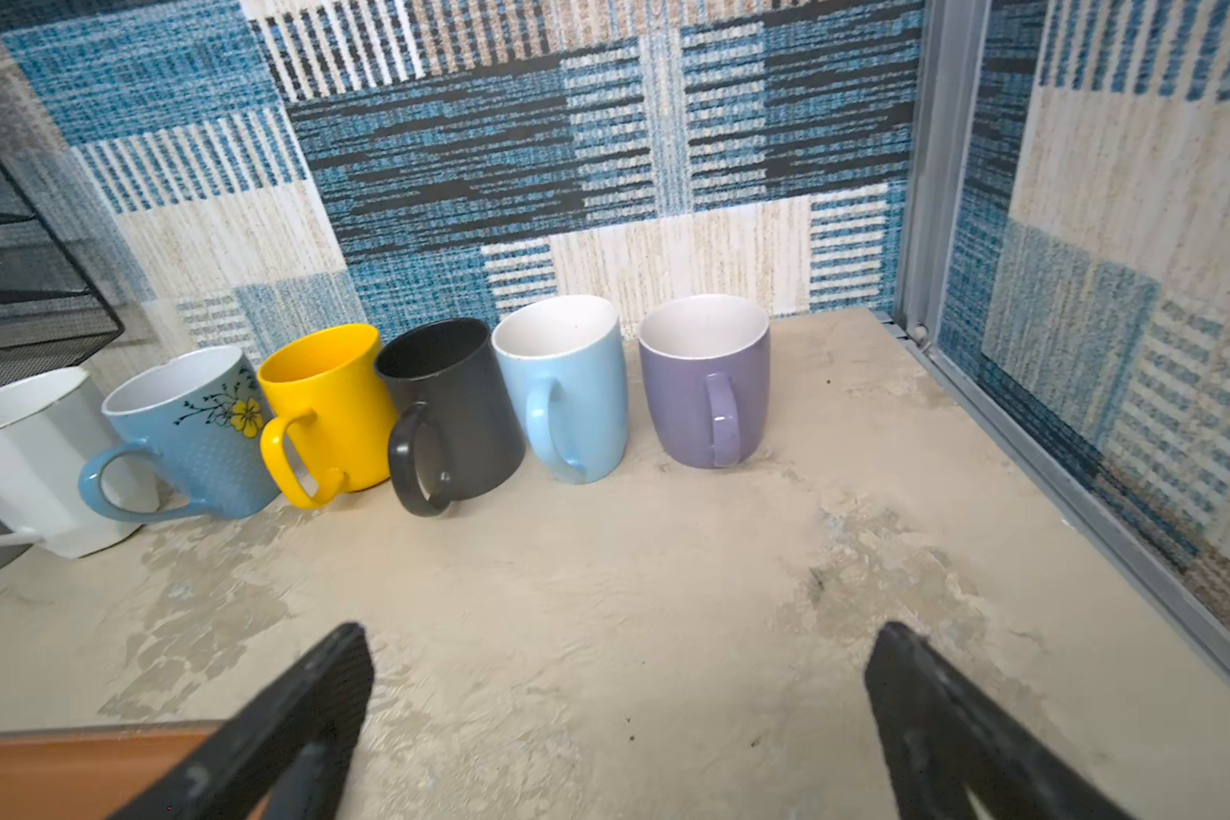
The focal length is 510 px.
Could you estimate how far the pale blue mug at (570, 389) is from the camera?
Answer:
Around 30 cm.
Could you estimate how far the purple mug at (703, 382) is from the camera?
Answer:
Around 31 cm.
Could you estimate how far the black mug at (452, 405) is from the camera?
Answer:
Around 33 cm.
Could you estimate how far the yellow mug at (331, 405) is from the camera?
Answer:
Around 34 cm.
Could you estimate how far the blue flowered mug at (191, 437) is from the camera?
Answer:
Around 34 cm.
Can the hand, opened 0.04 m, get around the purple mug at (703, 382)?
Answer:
Nope.
